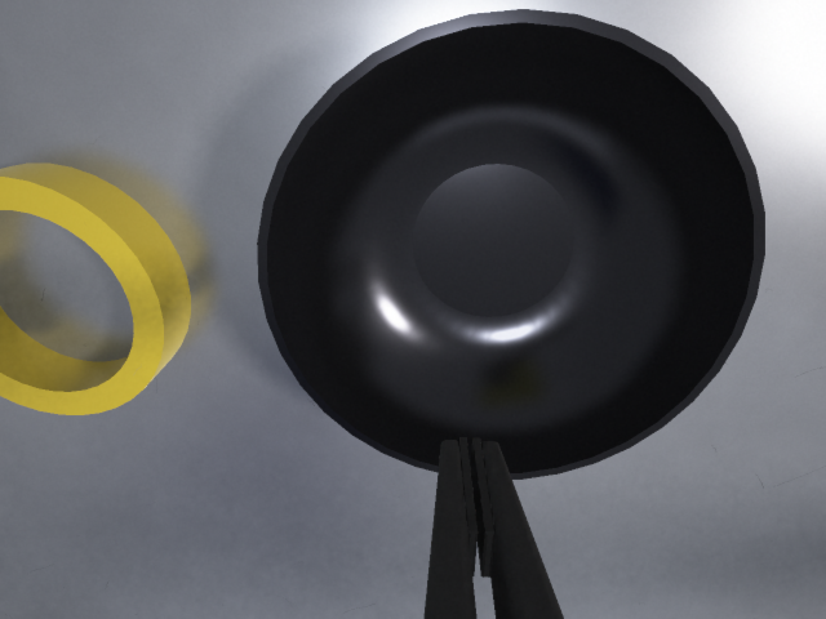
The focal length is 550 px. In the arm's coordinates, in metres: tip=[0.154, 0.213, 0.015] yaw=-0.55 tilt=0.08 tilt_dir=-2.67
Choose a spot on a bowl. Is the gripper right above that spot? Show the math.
Bowl: at (511, 241)
Spot straight below the gripper: (460, 254)
Error right in the picture: about 0.019 m
Error up in the picture: about 0.006 m
Picture right, in the arm's axes = (cos(yaw), sin(yaw)) = (cos(-0.55), sin(-0.55)) = (0.853, -0.523)
Picture up, in the arm's axes = (-sin(yaw), cos(yaw)) = (0.523, 0.853)
Move = error right * picture right + error up * picture up = 0.019 * (0.853, -0.523) + 0.006 * (0.523, 0.853) = (0.019, -0.005) m
Goal = tip + move = (0.154, 0.213) + (0.019, -0.005) = (0.173, 0.208) m
Length of the move = sqrt(0.019^2 + (-0.005)^2) = 0.01965 m
Lined up (within 0.02 m)? 0.01965 < 0.02, so yes
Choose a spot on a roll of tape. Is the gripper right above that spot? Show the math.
Roll of tape: at (134, 266)
Spot straight below the gripper: (460, 254)
Error right in the picture: about -0.118 m
Error up in the picture: about -0.003 m
Picture right, in the arm's axes = (cos(yaw), sin(yaw)) = (cos(-0.55), sin(-0.55)) = (0.853, -0.523)
Picture up, in the arm's axes = (-sin(yaw), cos(yaw)) = (0.523, 0.853)
Move = error right * picture right + error up * picture up = -0.118 * (0.853, -0.523) + (-0.003) * (0.523, 0.853) = (-0.102, 0.059) m
Goal = tip + move = (0.154, 0.213) + (-0.102, 0.059) = (0.052, 0.272) m
Length of the move = sqrt((-0.102)^2 + 0.059^2) = 0.118 m
Lined up (within 0.02 m)? 0.118 >= 0.02, so no
